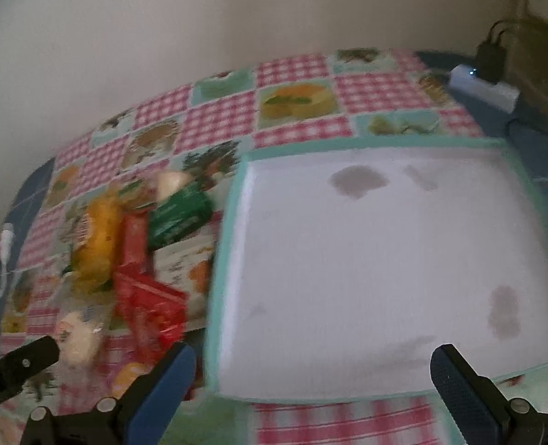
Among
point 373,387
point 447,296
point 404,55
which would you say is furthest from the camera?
point 404,55

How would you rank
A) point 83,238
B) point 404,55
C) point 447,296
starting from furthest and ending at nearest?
point 404,55 > point 83,238 > point 447,296

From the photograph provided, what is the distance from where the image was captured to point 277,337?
198mm

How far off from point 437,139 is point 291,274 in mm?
202

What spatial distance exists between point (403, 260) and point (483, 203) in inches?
4.36

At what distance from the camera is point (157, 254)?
0.265 meters

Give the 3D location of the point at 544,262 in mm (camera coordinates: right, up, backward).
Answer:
(239, -26, -165)

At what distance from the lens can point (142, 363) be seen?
0.183m

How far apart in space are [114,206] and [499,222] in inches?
15.02

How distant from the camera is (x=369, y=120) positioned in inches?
13.00

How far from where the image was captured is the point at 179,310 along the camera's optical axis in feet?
0.526

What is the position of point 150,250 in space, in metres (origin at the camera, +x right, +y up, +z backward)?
(-0.128, -0.025, -0.272)

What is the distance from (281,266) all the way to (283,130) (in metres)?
0.198

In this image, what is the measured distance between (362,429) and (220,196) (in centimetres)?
25.9

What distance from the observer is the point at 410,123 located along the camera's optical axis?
314mm

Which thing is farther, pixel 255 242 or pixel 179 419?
pixel 255 242

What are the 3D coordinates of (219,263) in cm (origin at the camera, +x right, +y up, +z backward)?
(-4.3, -3.1, -21.9)

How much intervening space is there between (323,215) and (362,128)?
14.5cm

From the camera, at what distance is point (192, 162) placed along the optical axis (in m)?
0.362

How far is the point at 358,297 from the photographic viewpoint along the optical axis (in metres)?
0.201

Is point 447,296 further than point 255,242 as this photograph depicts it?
No

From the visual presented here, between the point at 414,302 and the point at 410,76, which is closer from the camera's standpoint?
the point at 414,302

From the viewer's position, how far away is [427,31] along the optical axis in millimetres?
420
